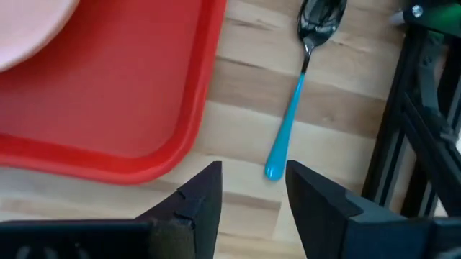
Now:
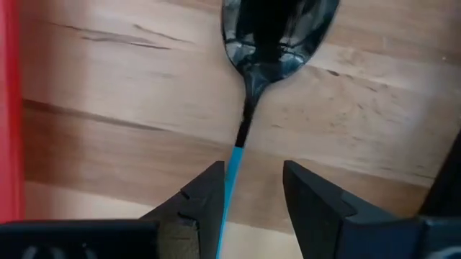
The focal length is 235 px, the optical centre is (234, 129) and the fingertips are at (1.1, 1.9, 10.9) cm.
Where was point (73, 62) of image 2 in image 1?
[227, 34]
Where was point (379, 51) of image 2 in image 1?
[360, 35]
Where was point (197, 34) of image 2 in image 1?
[282, 24]
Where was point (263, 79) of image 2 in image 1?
[311, 44]
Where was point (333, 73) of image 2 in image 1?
[341, 44]
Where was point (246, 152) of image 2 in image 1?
[305, 80]
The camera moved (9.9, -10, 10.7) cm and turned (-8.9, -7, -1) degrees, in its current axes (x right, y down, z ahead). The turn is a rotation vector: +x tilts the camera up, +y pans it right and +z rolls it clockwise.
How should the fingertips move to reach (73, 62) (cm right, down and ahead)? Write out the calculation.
In image 1: (227, 34)
Lens distortion: small
With the camera's turn undone = (227, 34) rotated by (8.9, 7, 1) degrees = (259, -12)
Disparity in x = 259 - 73 = 186 px
Pixels from centre = 259 - 234 = 25 px
Depth = (focal length × move right - pixels from centre × move ahead) / disparity = (235 × 9.9 - 25 × 10.7) / 186 = (2326.5 - 267.5) / 186 = 2059 / 186 = 11.1 cm
Right of the camera = (x - centre x) × depth / focal length = (73 - 234) × 11.1 / 235 = -7.6 cm
Down from the camera = (y - centre y) × depth / focal length = (62 - 129) × 11.1 / 235 = -3.2 cm
Offset = (right, down, depth) - fingertips = (-7.6, -3.2, 11.1) - (1.1, 1.9, 10.9) = (-8.7, -5.1, 0.2) cm
Between the fingers? no
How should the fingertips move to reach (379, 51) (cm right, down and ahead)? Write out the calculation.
In image 1: (360, 35)
Lens distortion: small
With the camera's turn undone = (360, 35) rotated by (8.9, 7, 1) degrees = (415, -18)
Disparity in y = -18 - 51 = -69 px
Pixels from centre = -18 - 129 = -147 px
Depth = (focal length × move down - pixels from centre × move ahead) / disparity = (235 × (-10) - (-147) × 10.7) / (-69) = (-2350 - (-1572.9)) / (-69) = -777.1 / (-69) = 11.3 cm
Right of the camera = (x - centre x) × depth / focal length = (379 - 234) × 11.3 / 235 = 7.0 cm
Down from the camera = (y - centre y) × depth / focal length = (51 - 129) × 11.3 / 235 = -3.8 cm
Offset = (right, down, depth) - fingertips = (7.0, -3.8, 11.3) - (1.1, 1.9, 10.9) = (5.9, -5.7, 0.4) cm
Between the fingers? no
